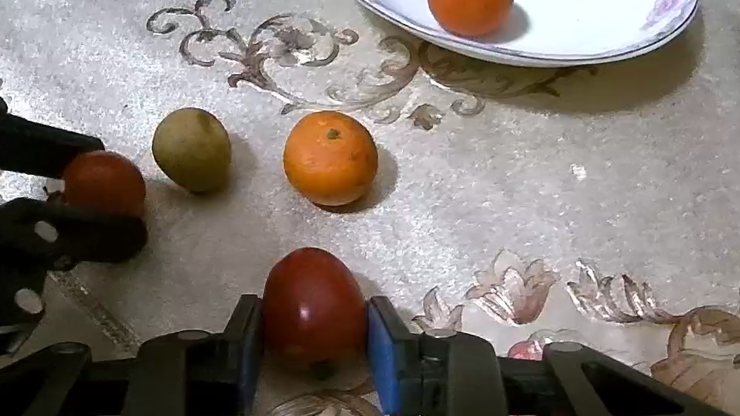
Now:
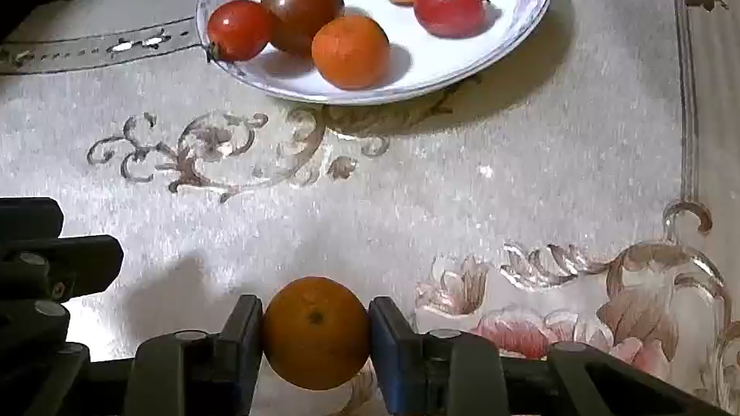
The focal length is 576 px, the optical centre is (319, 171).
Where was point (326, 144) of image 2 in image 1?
[415, 86]
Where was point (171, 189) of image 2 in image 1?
[229, 82]
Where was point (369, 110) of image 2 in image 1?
[470, 64]
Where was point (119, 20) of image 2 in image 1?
out of view
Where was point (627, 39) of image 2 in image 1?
out of view
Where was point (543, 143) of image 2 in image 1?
[644, 162]
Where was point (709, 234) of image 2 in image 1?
out of view
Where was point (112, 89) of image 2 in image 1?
out of view
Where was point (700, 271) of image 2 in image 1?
out of view
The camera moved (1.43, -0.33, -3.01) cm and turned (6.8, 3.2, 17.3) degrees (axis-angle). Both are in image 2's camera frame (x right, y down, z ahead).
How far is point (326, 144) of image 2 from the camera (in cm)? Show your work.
Match in image 1: (415, 86)
Lens distortion: small
Without the rotation = (415, 86) rotated by (-6.8, -3.2, -17.3) degrees = (363, 135)
Parallax in x = 363 - 326 = 37 px
Pixels from centre = 363 - 319 = 44 px
Depth = (focal length * move right - pixels from centre * move ahead) / parallax = (576 * 1.43 - 44 * (-3.01)) / 37 = (823.68 - (-132.44)) / 37 = 956.12 / 37 = 25.8 cm
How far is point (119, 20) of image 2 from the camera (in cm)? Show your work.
Match in image 1: out of view, so can't triangulate
Depth by eye ≈ 35.3 cm
